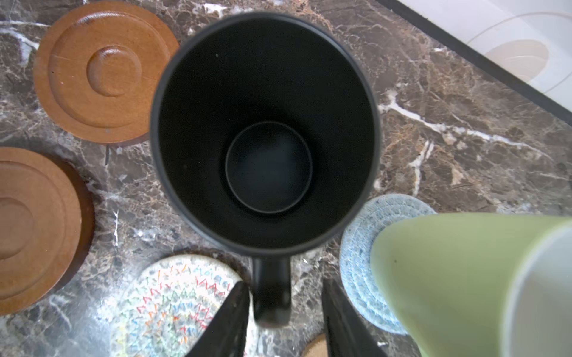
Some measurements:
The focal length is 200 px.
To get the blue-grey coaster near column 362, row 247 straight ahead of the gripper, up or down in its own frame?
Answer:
You'd move down.
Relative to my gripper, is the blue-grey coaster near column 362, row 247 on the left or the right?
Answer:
For the blue-grey coaster near column 362, row 247, it's right.
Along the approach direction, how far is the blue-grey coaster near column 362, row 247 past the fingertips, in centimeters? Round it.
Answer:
It's 6 cm.
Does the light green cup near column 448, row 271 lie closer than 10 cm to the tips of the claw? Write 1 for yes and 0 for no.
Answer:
1
